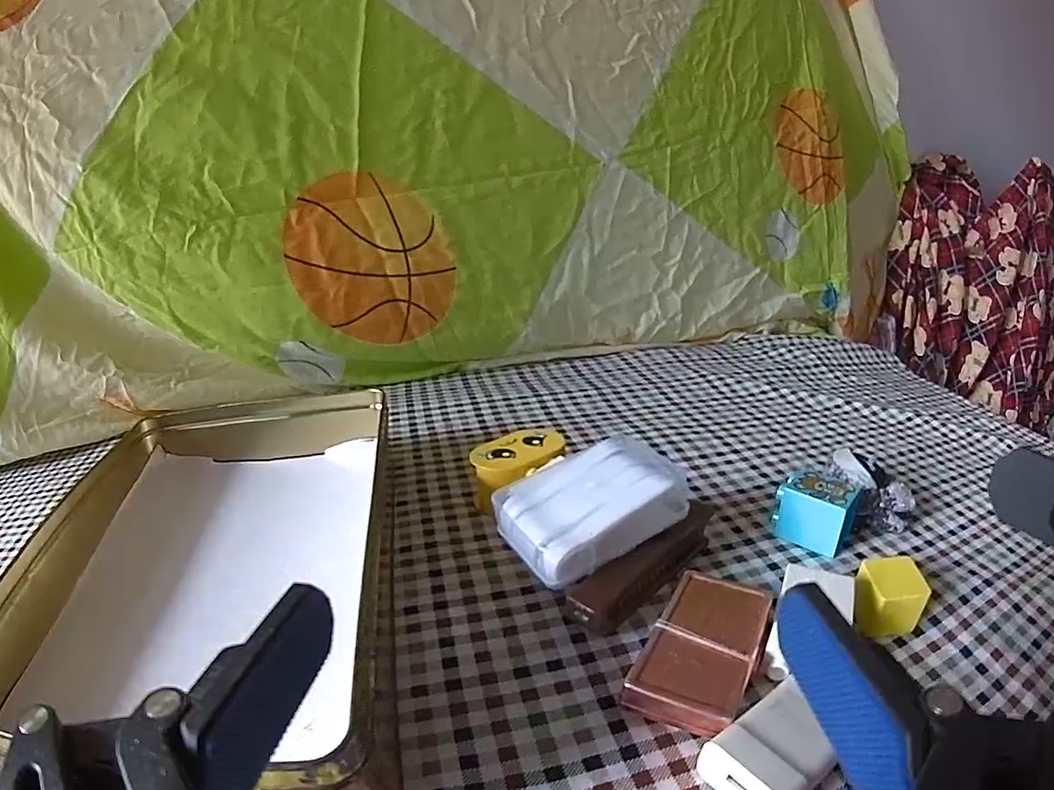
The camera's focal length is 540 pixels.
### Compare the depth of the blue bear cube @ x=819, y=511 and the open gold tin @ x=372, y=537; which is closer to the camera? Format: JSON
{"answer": "open gold tin"}

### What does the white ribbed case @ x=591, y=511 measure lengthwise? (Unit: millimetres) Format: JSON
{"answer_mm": 82}

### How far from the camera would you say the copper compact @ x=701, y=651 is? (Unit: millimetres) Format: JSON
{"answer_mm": 186}

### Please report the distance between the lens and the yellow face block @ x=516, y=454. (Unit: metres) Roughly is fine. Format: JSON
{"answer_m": 0.31}

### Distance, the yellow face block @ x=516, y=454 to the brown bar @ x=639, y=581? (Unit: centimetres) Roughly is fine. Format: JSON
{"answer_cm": 12}

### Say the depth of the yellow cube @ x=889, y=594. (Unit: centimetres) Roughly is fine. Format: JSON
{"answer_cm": 19}

